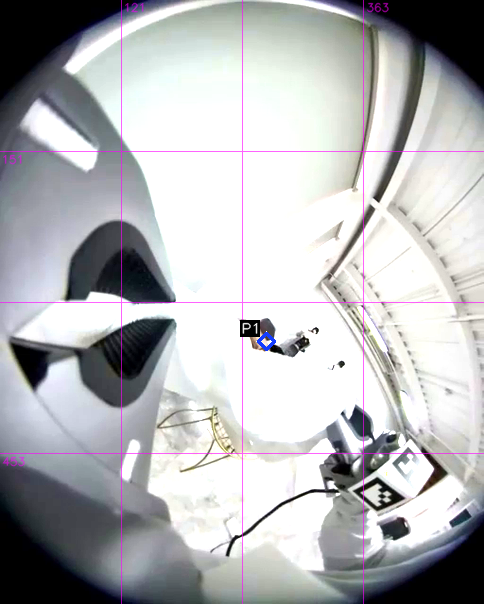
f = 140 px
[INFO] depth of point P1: 2.53 m
